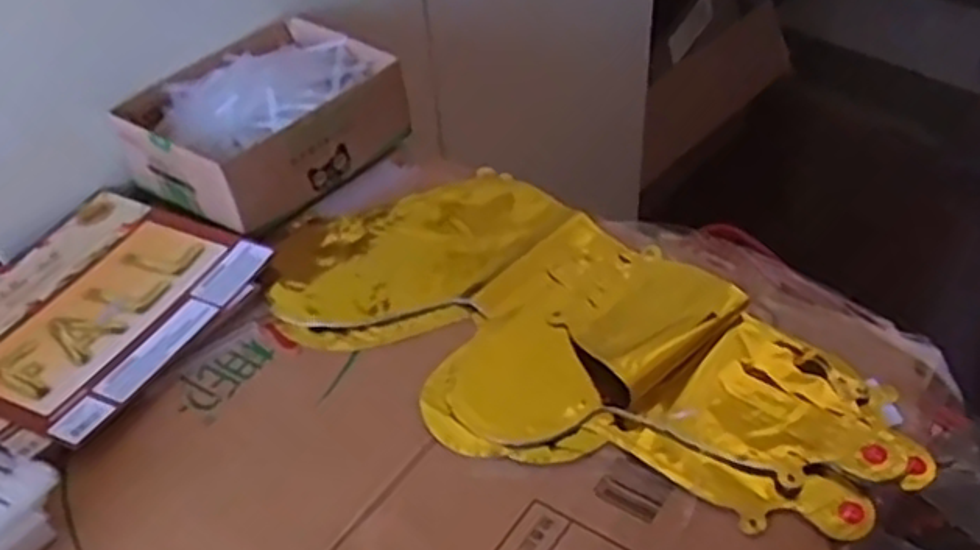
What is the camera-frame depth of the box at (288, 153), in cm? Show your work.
Edge pixels: (139, 189), (391, 54)
Real span parallel to the image plane: about 22.0 cm
Apparent span = sqrt((391 - 139)^2 + (189 - 54)^2) = 286 px
Focal length: about 940 px
Distance from the camera = focal length * real span / apparent span = 940 * 22.0 / 286 = 72.3 cm
